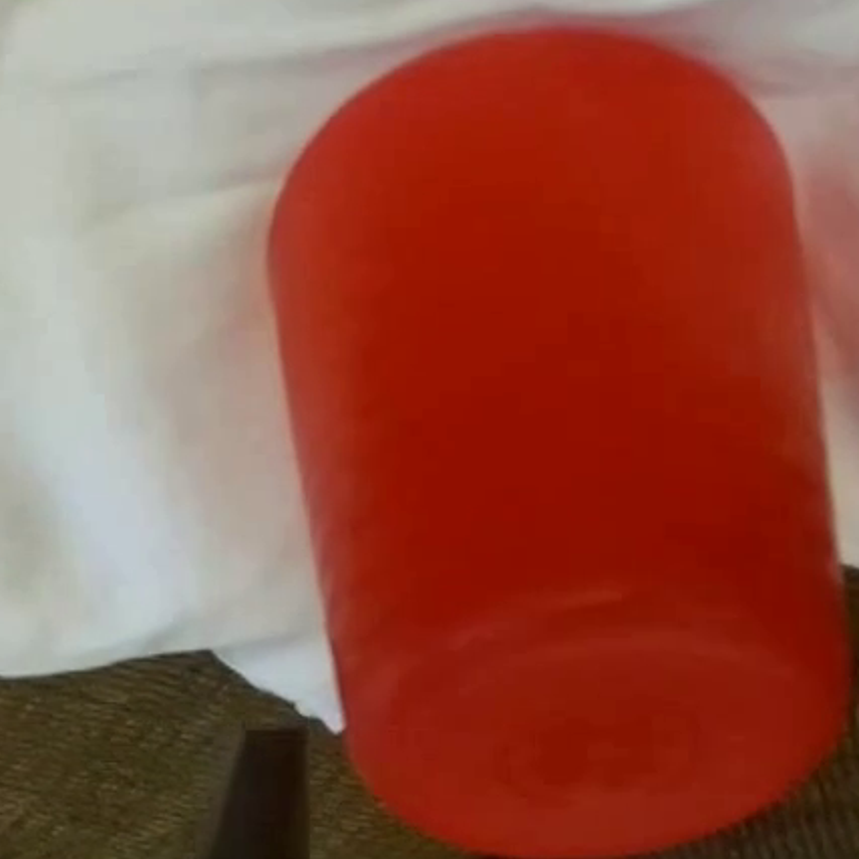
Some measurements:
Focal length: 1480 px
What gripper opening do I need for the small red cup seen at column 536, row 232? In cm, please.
About 5.8 cm, judging by the image.
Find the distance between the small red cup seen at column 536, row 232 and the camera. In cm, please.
Its depth is about 15.9 cm.
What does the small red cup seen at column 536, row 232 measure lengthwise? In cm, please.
9.6 cm, roughly.
